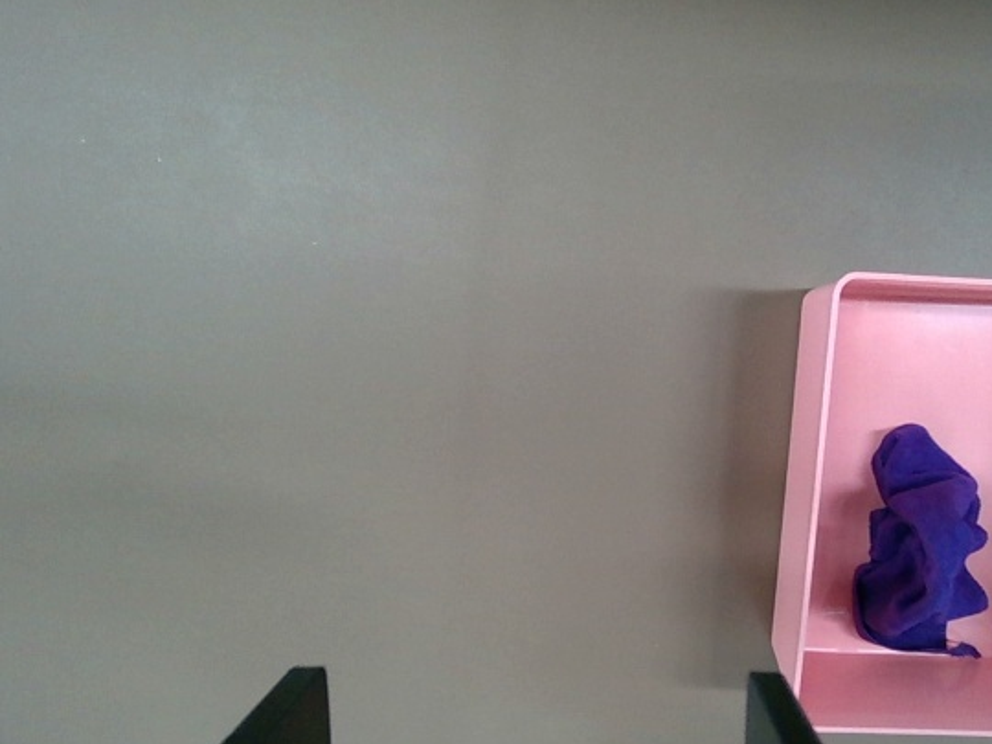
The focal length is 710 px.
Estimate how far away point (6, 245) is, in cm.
54.3
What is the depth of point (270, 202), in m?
0.54
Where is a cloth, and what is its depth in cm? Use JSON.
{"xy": [917, 557], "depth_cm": 51.2}
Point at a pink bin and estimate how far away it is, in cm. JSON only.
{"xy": [807, 502], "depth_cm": 49.9}
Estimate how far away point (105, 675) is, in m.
0.61
